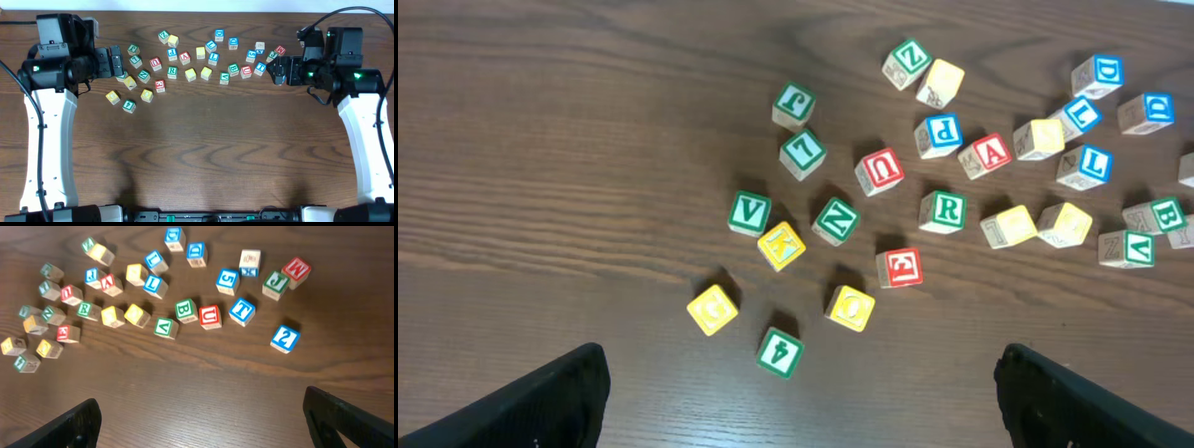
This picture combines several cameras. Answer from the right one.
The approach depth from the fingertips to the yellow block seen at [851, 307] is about 19.7 centimeters.
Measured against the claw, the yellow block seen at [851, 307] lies right.
